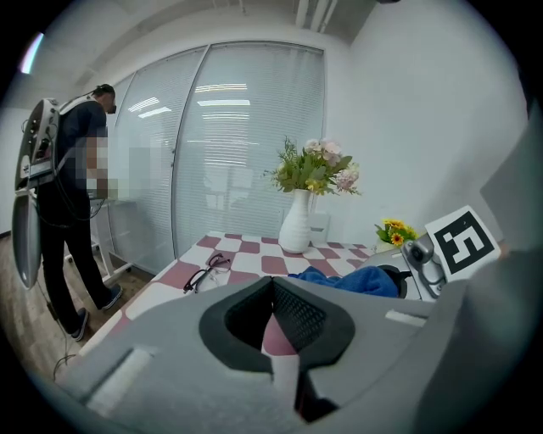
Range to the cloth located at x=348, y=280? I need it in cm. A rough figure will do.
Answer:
Around 11 centimetres
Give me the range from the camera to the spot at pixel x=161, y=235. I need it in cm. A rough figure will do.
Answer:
Around 90 centimetres
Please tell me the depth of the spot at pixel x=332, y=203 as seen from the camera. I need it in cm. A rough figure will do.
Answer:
Around 84 centimetres
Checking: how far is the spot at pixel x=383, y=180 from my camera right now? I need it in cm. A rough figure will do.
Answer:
Around 52 centimetres
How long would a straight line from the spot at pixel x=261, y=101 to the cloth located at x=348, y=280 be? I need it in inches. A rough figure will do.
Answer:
Around 43 inches
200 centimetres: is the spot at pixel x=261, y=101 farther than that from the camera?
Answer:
Nope
